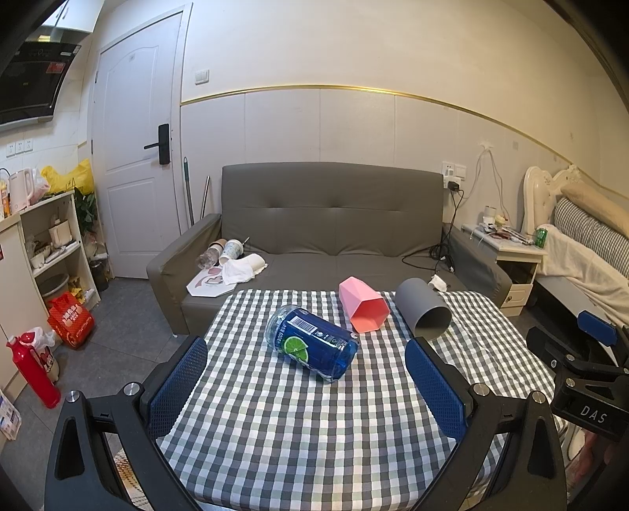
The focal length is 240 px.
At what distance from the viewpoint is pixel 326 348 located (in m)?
0.267

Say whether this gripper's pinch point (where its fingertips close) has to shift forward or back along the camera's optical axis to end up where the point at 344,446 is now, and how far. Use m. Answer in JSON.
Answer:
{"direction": "forward", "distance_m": 0.072}

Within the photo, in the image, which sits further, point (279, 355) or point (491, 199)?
point (491, 199)

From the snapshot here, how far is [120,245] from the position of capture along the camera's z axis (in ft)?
4.712

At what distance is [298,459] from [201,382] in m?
0.162

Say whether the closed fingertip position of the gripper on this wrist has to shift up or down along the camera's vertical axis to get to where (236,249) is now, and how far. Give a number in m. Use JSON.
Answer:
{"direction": "up", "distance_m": 0.129}

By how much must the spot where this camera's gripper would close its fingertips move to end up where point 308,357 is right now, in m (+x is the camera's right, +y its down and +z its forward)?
(0.004, 0.070, 0.145)

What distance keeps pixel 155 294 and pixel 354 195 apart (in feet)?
3.208

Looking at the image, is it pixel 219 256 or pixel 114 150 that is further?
pixel 114 150

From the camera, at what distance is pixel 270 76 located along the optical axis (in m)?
0.961

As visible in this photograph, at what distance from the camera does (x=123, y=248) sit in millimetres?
1445

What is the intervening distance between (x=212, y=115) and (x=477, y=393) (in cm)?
145.6

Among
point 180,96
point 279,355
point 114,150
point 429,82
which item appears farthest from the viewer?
point 114,150

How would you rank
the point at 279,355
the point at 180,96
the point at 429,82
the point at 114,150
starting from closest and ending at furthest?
1. the point at 279,355
2. the point at 429,82
3. the point at 180,96
4. the point at 114,150

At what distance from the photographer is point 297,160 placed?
1.163m

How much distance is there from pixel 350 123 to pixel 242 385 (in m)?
1.233

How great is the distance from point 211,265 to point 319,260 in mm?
498

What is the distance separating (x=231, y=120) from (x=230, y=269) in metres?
0.812

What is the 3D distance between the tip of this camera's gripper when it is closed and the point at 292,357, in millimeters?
186

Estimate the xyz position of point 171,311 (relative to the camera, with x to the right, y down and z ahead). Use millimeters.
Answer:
(-528, 164, 834)

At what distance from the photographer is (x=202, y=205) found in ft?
4.142

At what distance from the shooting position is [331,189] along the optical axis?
111.2cm

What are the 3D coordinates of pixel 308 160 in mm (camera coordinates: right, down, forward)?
(14, -563, 1160)

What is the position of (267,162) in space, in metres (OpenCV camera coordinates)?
(-0.194, -0.543, 1.138)

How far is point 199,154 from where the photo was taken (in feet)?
3.793

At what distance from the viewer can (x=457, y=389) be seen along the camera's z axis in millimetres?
65
